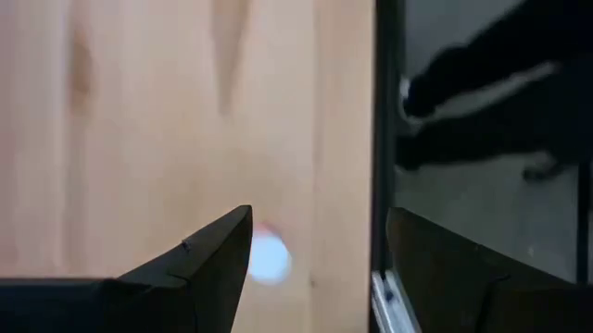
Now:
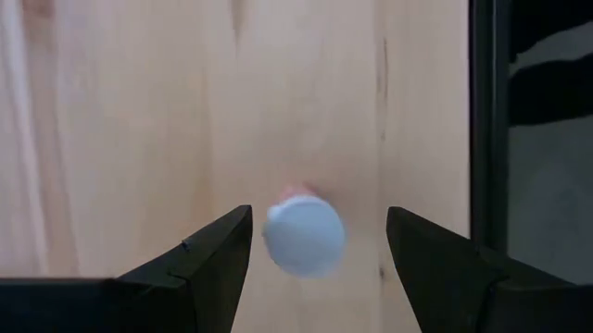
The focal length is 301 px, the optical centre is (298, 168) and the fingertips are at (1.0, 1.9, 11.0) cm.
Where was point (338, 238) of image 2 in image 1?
[286, 257]
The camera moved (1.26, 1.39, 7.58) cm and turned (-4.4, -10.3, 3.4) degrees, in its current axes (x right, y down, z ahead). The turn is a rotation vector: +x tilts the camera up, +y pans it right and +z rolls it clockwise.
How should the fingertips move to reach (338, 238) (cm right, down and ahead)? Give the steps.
Match in image 1: (286, 257)
Lens distortion: small
Corrected for the turn = (286, 257) rotated by (4.4, 10.3, -3.4) degrees = (345, 232)
Disparity in x = 345 - 338 = 7 px, too small to triangulate
Depth by eye ≈ 10.0 cm
Right of the camera = (x - centre x) × depth / focal length = (338 - 298) × 10.0 / 301 = 1.3 cm
Down from the camera = (y - centre y) × depth / focal length = (238 - 168) × 10.0 / 301 = 2.3 cm
From the fingertips = (right, down, depth) - fingertips = (1.3, 2.3, 10.0) - (1.0, 1.9, 11.0) = (0.3, 0.4, -1.0) cm
Would the fingertips close on that exact spot? yes
